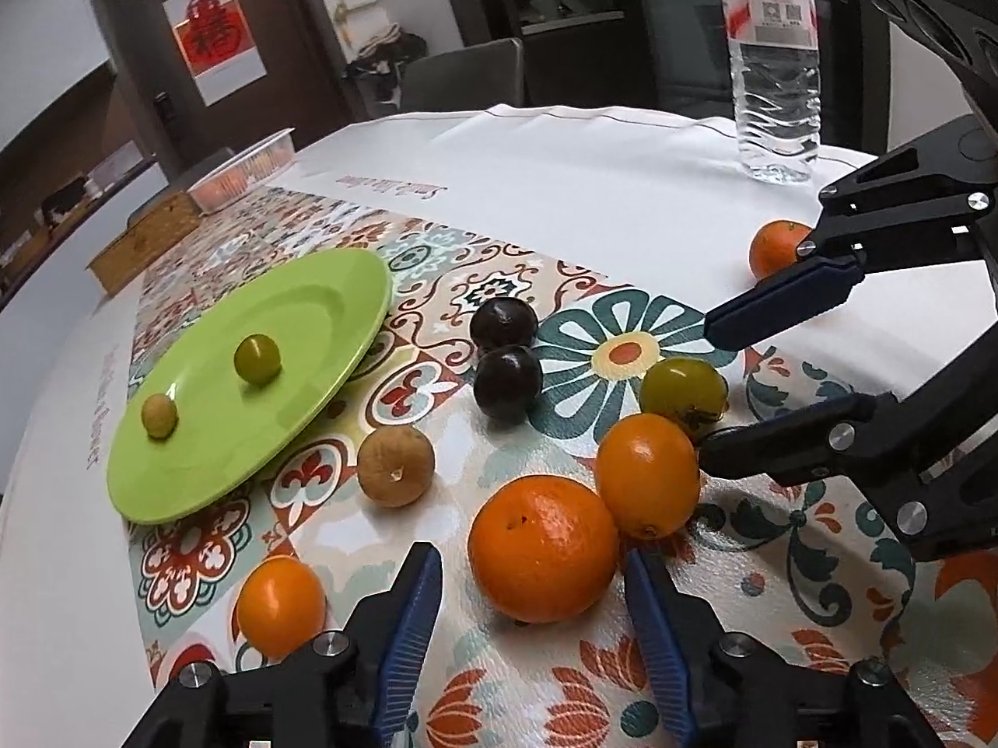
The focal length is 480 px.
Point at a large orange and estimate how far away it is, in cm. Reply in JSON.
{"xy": [544, 541], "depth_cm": 11.2}
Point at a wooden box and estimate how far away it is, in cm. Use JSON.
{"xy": [176, 214], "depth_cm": 69.1}
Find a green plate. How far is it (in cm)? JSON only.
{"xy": [323, 305], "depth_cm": 27.5}
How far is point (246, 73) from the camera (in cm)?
145.9
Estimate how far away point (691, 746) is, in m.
0.064
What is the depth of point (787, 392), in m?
0.162
